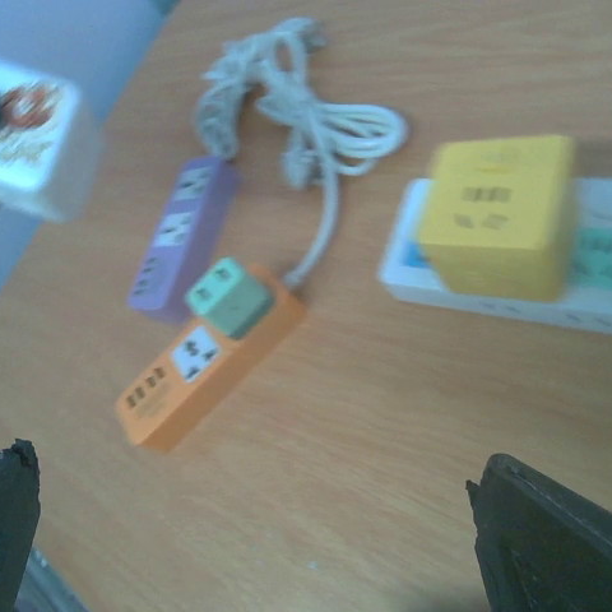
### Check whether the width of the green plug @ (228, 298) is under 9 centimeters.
Yes

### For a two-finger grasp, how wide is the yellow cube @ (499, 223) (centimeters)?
6.7 centimeters

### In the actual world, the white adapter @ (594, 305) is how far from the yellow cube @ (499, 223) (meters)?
0.069 meters

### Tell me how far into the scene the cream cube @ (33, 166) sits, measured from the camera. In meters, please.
0.228 meters

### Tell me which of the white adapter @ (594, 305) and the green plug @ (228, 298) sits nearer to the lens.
The white adapter

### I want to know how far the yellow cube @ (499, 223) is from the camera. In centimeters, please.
22.1 centimeters

